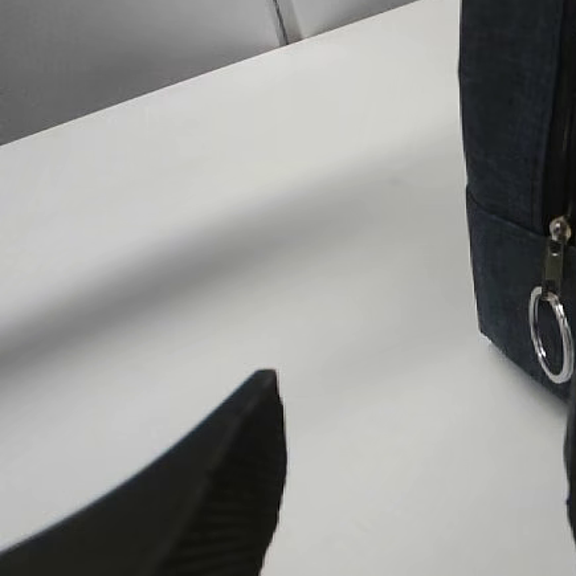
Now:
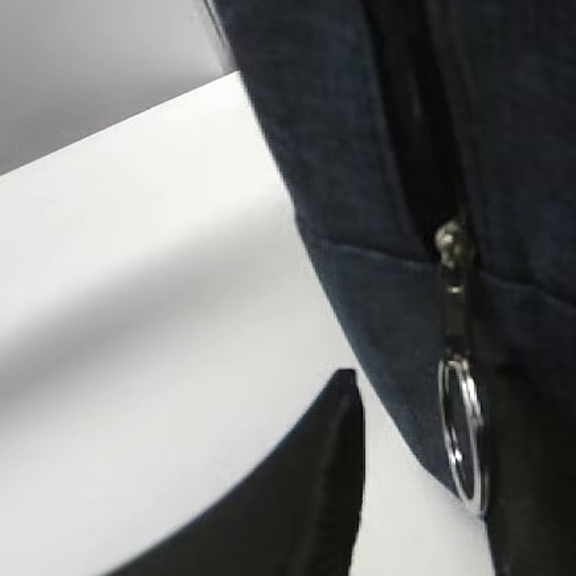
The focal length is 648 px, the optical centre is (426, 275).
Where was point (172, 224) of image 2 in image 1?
[265, 179]
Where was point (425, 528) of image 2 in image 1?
[507, 403]
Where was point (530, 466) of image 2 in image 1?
on the gripper
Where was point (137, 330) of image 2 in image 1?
[255, 261]
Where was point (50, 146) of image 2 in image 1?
[118, 95]
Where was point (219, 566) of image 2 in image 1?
on the gripper
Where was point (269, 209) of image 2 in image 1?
[351, 175]
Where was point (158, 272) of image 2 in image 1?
[262, 217]
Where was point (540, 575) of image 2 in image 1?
on the gripper
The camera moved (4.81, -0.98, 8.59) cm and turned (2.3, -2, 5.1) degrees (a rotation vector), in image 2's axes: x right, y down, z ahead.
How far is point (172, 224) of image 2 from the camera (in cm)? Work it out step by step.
In image 1: (265, 179)
Lens distortion: small
Corrected for the turn = (265, 179) rotated by (-2.3, 2, -5.1) degrees = (283, 220)
Parallax in x = 283 − 172 = 111 px
Pixels from centre = 283 − 426 = -143 px
Depth = (focal length × move right − pixels from centre × move ahead) / parallax = (648 × 4.81 − (-143) × 8.59) / 111 = (3116.88 − (-1228.37)) / 111 = 4345.25 / 111 = 39.1 cm
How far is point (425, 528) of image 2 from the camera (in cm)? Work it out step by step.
In image 1: (507, 403)
Lens distortion: small
Corrected for the turn = (507, 403) rotated by (-2.3, 2, -5.1) degrees = (543, 422)
Parallax in x = 543 − 425 = 118 px
Pixels from centre = 543 − 426 = 117 px
Depth = (focal length × move right − pixels from centre × move ahead) / parallax = (648 × 4.81 − 117 × 8.59) / 118 = (3116.88 − 1005.03) / 118 = 2111.85 / 118 = 17.9 cm
